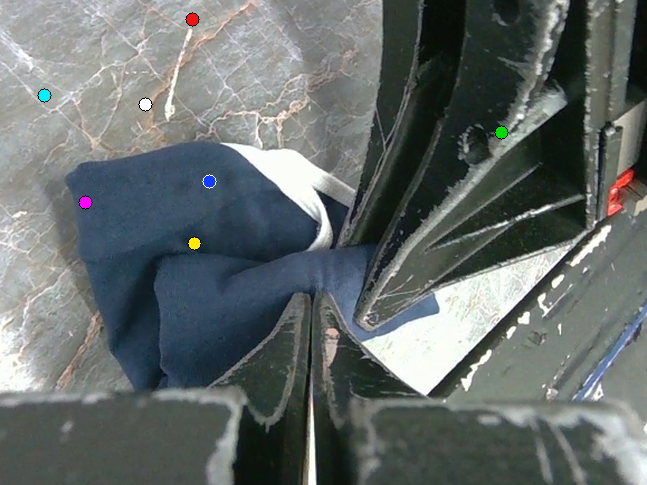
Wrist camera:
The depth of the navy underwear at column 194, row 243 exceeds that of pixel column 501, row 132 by 45 mm.
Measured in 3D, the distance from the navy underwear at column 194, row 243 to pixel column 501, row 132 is 92 mm.
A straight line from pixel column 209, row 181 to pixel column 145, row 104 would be 37 mm long.
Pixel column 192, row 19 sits 167 mm from the camera.
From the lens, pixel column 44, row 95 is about 142 mm away.
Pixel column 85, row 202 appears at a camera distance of 137 mm.
